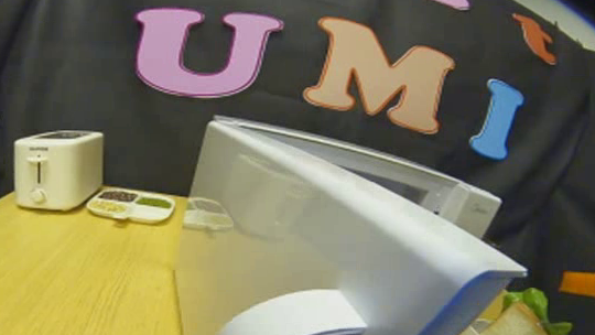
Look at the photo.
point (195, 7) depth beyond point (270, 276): 51.6 centimetres
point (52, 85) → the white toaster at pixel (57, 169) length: 28.9 centimetres
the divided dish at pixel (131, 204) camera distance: 62.9 centimetres
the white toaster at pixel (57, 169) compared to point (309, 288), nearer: point (309, 288)
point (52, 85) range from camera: 64.8 centimetres
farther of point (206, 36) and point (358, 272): point (206, 36)
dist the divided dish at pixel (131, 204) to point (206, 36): 44.4 centimetres
